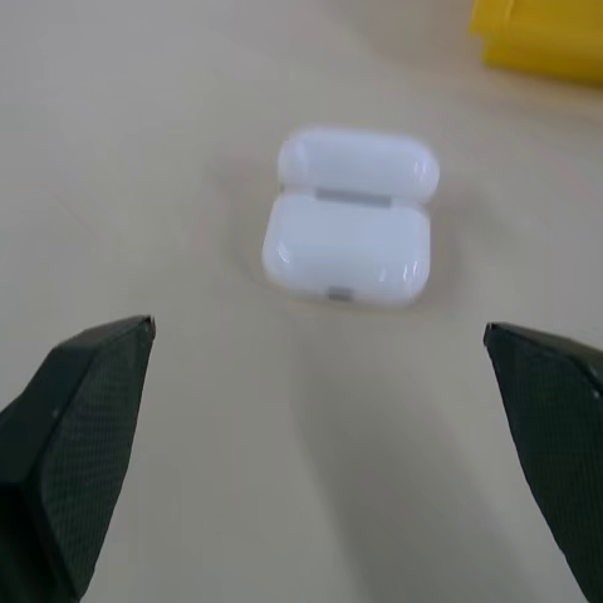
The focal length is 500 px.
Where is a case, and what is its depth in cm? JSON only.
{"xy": [348, 220], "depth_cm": 16.7}
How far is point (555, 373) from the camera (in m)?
0.08
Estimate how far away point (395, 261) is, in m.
0.16
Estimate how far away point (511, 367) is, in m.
0.09
